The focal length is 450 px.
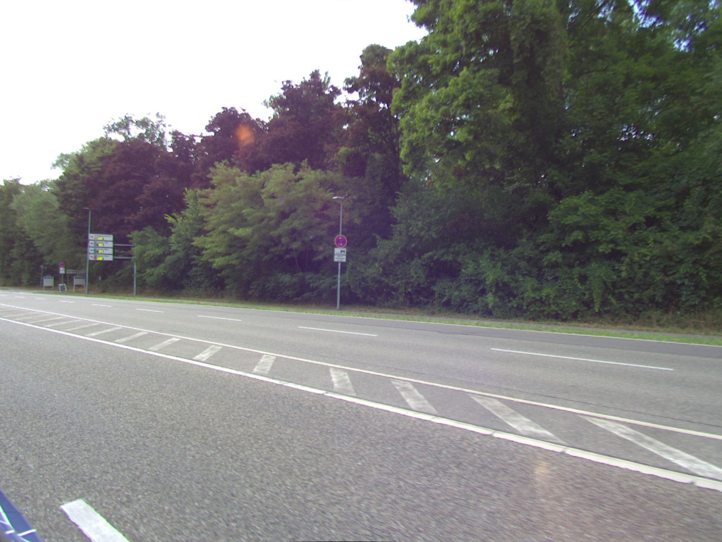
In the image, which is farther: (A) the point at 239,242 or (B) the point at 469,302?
(A) the point at 239,242

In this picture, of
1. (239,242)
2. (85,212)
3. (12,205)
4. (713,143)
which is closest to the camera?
(713,143)

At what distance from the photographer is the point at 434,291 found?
20.7 meters

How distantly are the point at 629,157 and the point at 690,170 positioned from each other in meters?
1.93

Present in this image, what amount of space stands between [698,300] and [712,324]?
0.77m

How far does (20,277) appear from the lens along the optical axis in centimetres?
7253

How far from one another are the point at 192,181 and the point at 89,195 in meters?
14.5

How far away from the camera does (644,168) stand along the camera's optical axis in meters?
16.0

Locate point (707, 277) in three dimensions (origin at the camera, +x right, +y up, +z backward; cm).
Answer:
(1029, -17, -1371)

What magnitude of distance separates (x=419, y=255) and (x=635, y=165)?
360 inches

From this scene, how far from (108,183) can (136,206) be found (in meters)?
3.35

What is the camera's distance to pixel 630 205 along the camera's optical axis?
1566 cm

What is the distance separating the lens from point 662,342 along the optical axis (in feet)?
32.2

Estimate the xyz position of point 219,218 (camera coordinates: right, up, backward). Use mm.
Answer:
(-8680, 3112, -27285)

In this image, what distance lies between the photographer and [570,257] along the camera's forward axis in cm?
1636

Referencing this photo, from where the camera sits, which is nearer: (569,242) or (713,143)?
(713,143)

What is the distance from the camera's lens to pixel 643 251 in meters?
14.8

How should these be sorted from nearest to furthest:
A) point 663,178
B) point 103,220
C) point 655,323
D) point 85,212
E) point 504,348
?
point 504,348
point 655,323
point 663,178
point 103,220
point 85,212

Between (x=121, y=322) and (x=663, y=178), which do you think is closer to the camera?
(x=121, y=322)

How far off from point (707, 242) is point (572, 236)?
365cm

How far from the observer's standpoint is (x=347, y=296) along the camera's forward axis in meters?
22.5

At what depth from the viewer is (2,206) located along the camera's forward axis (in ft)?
214

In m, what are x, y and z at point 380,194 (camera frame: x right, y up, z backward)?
(0.94, 3.75, -22.72)
